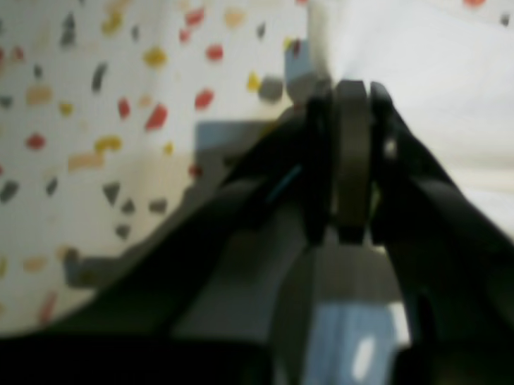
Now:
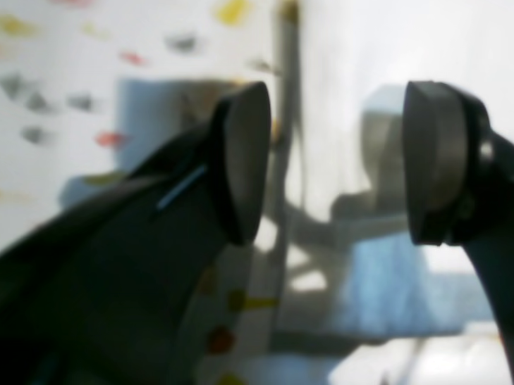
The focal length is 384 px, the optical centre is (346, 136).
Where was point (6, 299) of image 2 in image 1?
on the gripper
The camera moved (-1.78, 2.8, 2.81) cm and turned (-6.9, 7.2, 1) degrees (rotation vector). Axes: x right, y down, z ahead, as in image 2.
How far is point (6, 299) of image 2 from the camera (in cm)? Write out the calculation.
Match in image 1: it moves with the camera, so can't triangulate
Depth by eye ≈ 4.6 cm
